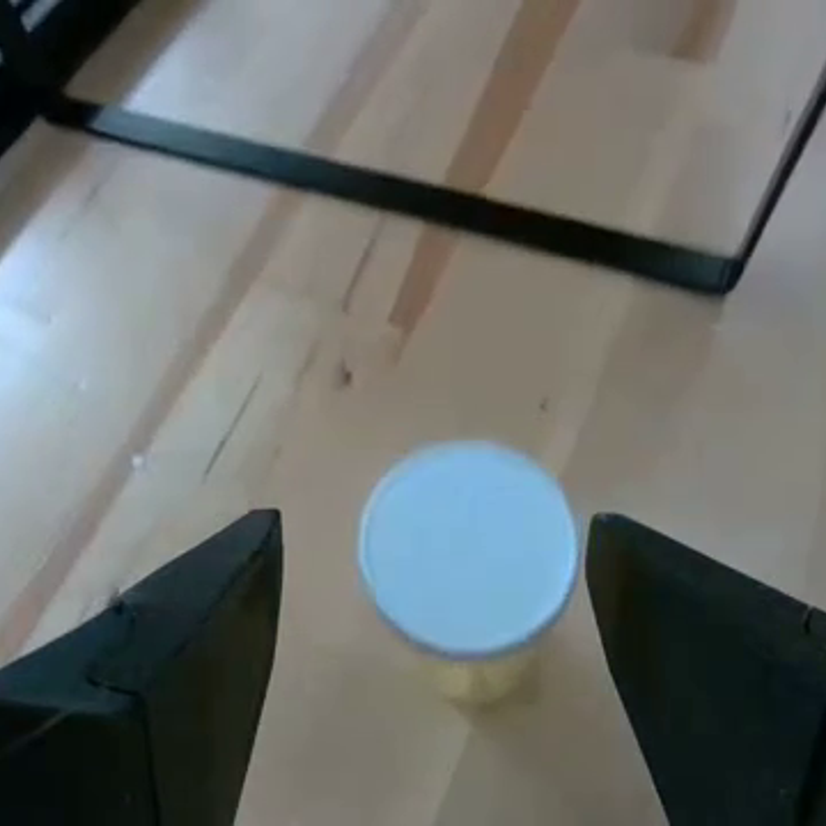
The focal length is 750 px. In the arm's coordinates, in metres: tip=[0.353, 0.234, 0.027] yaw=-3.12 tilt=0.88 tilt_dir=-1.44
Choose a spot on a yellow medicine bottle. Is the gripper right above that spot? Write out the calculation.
Yellow medicine bottle: at (469, 563)
Spot straight below the gripper: (450, 548)
Error right in the image ≈ 0.004 m
Error up in the image ≈ -0.009 m
Image right, in the arm's axes = (cos(yaw), sin(yaw)) = (cos(-3.12), sin(-3.12)) = (-1.000, -0.022)
Image up, in the arm's axes = (-sin(yaw), cos(yaw)) = (0.022, -1.000)
Move = error right × image right + error up × image up = 0.004 × (-1.000, -0.022) + (-0.009) × (0.022, -1.000) = (-0.004, 0.009) m
New position = tip + move = (0.353, 0.234) + (-0.004, 0.009) = (0.349, 0.243) m
Length of the move = √((-0.004)² + 0.009²) = 0.010 m
Lined up (within 0.02 m)? 0.010 < 0.02, so yes
